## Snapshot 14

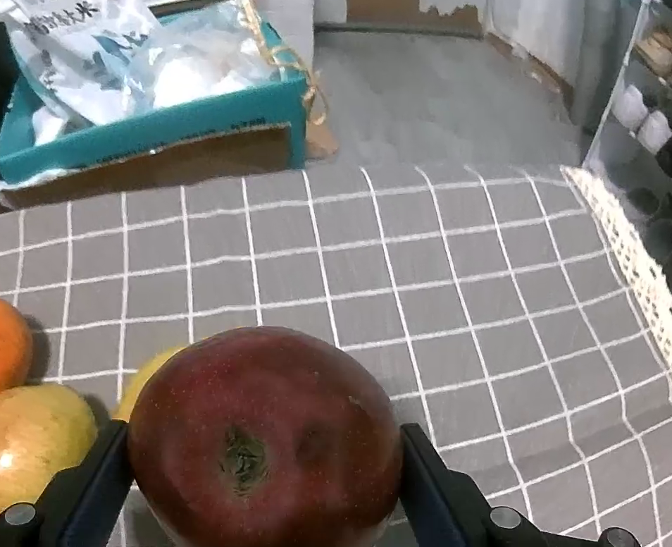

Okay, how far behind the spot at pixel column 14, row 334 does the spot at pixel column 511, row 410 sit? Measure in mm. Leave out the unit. 37
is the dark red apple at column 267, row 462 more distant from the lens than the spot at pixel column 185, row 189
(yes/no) No
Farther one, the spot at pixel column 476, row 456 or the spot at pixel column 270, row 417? spot at pixel column 476, row 456
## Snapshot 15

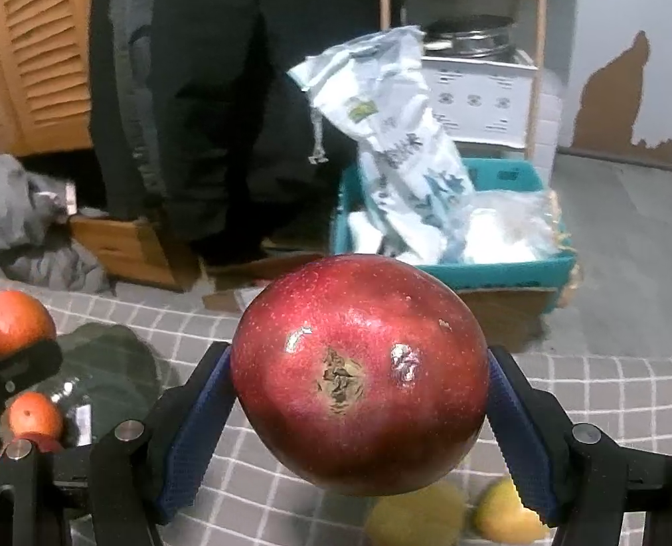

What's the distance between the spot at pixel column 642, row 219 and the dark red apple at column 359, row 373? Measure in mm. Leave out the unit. 1490
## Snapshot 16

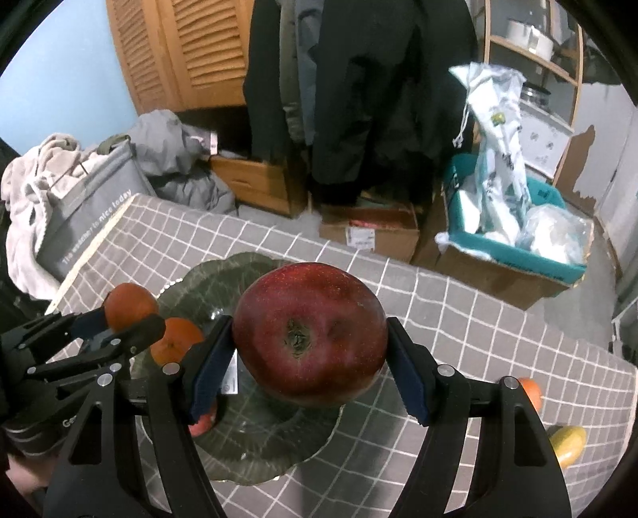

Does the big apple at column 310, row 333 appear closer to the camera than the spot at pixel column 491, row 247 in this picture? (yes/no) Yes
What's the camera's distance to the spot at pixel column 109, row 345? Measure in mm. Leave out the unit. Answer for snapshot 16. 99
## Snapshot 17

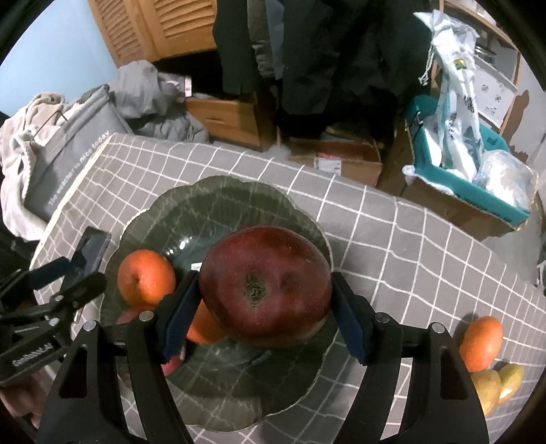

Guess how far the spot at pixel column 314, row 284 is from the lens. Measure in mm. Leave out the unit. 90
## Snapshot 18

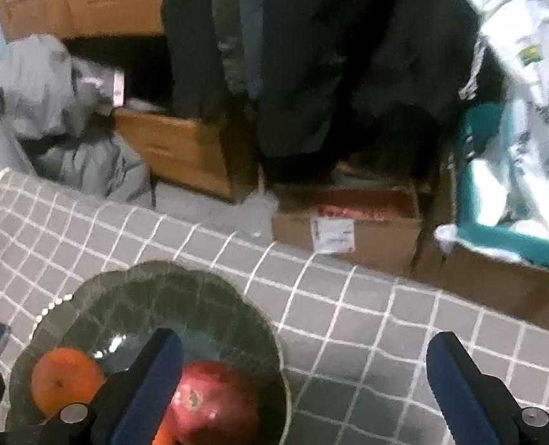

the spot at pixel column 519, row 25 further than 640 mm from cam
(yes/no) No
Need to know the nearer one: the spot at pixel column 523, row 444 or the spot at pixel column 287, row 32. spot at pixel column 523, row 444
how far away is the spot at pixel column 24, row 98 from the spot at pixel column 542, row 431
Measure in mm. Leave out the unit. 865
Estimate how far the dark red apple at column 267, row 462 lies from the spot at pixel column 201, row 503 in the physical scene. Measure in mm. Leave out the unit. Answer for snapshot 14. 17
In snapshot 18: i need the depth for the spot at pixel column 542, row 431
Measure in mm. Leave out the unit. 58
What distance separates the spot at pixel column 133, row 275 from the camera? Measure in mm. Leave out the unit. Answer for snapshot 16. 337
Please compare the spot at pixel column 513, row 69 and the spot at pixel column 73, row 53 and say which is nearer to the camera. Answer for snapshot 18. spot at pixel column 513, row 69
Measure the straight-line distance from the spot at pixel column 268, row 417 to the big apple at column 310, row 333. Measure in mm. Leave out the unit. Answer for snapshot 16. 185
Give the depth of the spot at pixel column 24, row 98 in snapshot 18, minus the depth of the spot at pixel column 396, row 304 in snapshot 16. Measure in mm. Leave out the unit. 392
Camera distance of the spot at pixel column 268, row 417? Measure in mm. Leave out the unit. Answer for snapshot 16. 208
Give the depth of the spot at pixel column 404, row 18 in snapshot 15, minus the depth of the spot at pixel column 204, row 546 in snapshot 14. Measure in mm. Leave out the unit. 761
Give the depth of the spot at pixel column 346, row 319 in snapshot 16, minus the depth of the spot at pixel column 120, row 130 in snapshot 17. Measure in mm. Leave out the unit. -311
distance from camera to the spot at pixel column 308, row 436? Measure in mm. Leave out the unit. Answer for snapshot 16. 182
